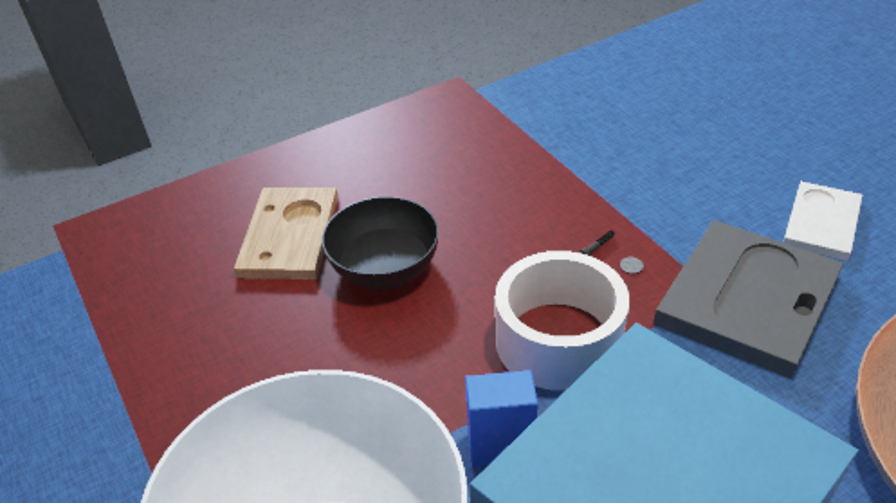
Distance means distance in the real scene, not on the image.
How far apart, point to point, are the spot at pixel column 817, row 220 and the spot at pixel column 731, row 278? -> 110 millimetres
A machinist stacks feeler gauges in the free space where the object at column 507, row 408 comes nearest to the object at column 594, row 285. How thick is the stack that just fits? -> 36 millimetres
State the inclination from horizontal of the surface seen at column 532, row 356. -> 90°
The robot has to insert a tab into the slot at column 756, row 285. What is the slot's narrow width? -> 42 millimetres
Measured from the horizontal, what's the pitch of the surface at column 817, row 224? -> 0°
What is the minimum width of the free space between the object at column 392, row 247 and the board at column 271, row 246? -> 13 millimetres
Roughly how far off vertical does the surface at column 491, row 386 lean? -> 90°
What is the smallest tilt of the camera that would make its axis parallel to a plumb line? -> 47°
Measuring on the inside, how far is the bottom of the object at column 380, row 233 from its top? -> 26 millimetres
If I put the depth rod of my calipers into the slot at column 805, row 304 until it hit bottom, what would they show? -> 14 millimetres
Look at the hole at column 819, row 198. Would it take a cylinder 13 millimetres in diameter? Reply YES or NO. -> YES
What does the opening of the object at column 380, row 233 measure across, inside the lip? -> 91 millimetres
